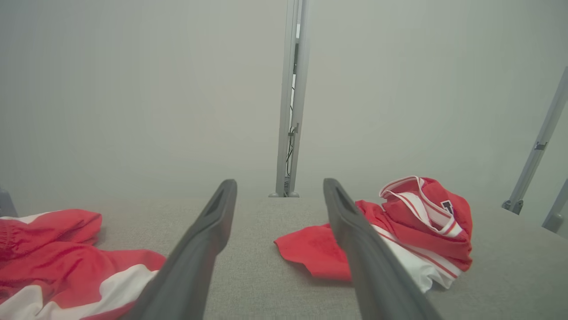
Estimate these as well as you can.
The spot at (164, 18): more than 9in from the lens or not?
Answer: yes
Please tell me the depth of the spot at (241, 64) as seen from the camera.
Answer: 25.7in
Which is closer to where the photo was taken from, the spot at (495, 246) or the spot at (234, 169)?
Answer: the spot at (495, 246)
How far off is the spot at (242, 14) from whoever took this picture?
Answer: 24.0in
